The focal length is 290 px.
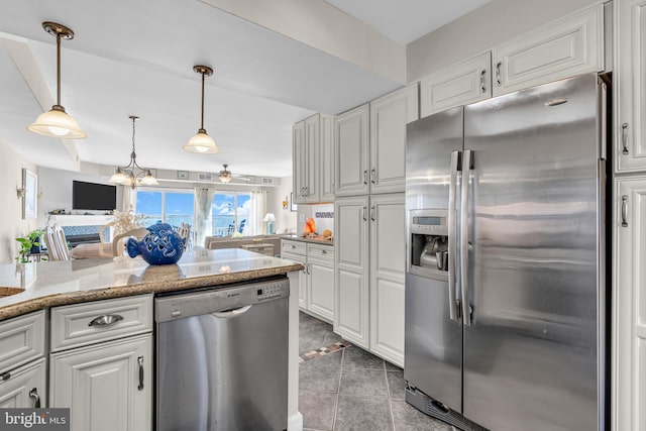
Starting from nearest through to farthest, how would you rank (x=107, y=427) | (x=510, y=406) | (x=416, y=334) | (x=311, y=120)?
(x=107, y=427), (x=510, y=406), (x=416, y=334), (x=311, y=120)

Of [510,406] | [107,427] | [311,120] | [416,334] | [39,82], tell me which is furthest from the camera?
[311,120]

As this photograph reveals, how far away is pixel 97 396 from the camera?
114cm

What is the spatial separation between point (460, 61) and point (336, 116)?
122cm

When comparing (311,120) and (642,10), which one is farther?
(311,120)

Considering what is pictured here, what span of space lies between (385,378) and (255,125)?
3.50 m

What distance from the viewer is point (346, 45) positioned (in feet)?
5.99

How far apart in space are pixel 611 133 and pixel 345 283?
6.70 feet

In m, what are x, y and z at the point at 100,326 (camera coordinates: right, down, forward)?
(-0.86, 0.43, 1.13)

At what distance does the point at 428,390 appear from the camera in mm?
1786

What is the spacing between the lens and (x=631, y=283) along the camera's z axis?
4.03 feet

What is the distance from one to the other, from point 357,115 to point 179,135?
3345mm

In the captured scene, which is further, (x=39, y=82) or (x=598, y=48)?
(x=39, y=82)

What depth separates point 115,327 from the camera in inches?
45.9

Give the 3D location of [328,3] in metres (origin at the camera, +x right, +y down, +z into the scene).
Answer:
(0.03, -1.27, 1.76)

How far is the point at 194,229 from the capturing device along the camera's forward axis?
29.6ft

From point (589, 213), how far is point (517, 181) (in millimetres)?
302

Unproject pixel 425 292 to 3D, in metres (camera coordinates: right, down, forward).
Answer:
(0.63, 0.47, 1.80)

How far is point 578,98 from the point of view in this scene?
1242mm

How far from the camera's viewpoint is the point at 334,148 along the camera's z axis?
285 cm

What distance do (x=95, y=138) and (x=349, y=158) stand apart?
4.57 meters

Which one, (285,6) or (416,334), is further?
(416,334)

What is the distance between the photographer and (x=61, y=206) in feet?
22.1
